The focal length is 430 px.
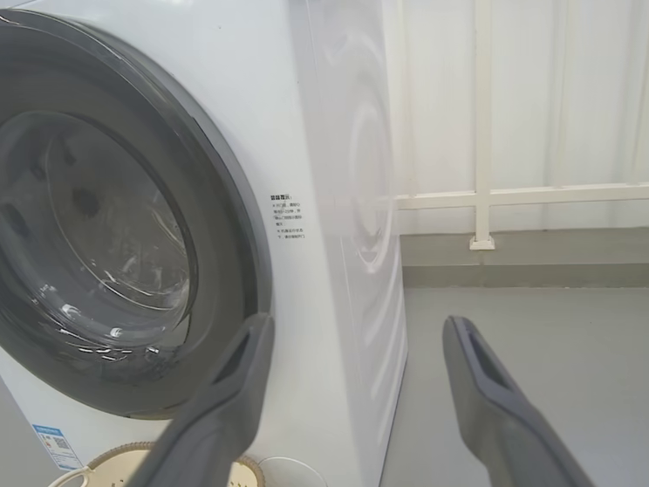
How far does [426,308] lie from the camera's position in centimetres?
117.2

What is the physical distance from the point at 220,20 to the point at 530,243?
1167 mm

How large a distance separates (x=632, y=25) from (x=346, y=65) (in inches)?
37.95

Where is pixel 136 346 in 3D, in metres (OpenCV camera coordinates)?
(-0.254, 0.139, 0.577)

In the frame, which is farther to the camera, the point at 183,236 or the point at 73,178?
the point at 73,178

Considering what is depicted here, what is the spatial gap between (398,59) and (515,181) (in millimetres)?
486

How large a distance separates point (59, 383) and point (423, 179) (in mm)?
1084

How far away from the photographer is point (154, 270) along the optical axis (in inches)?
21.89

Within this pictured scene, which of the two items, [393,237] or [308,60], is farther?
[393,237]

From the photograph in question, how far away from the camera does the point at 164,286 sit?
56.2cm

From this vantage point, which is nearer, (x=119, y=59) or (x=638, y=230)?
(x=119, y=59)

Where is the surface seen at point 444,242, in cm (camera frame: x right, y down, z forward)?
(38.7, -0.3, 138.7)

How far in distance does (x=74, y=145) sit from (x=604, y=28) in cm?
120.8

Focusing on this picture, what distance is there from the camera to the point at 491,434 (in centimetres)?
7.6

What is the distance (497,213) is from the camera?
135.9 centimetres

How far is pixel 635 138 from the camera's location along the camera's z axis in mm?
1126

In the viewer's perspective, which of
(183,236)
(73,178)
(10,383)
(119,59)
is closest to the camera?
(119,59)

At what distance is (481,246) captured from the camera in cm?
128.7

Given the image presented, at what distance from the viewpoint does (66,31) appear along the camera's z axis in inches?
15.40

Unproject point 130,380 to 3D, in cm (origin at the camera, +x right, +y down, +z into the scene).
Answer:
(-25.7, 18.2, 56.0)

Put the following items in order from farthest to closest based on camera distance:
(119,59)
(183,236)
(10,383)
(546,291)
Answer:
(546,291) > (10,383) > (183,236) > (119,59)

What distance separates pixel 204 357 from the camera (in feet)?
1.643

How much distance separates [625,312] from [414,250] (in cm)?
59.5
